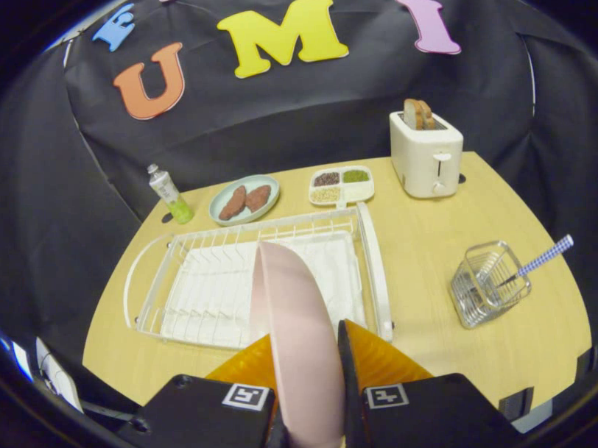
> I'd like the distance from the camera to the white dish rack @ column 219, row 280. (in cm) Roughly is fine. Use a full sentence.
Seen from the camera, the white dish rack @ column 219, row 280 lies at a depth of 44 cm.
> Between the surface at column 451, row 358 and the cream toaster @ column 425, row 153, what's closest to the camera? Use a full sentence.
Of the surface at column 451, row 358 and the cream toaster @ column 425, row 153, the camera is closer to the surface at column 451, row 358.
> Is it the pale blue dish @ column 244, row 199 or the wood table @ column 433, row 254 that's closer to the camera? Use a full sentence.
Of the wood table @ column 433, row 254 and the pale blue dish @ column 244, row 199, the one nearer the lens is the wood table.
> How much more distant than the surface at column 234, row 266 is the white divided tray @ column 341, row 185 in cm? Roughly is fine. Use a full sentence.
The depth of the white divided tray @ column 341, row 185 minus the depth of the surface at column 234, row 266 comes out to 12 cm.
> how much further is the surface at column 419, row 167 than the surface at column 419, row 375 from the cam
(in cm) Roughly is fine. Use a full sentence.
The surface at column 419, row 167 is more remote from the camera than the surface at column 419, row 375 by 36 cm.
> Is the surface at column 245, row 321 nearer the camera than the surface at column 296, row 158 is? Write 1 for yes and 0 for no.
1
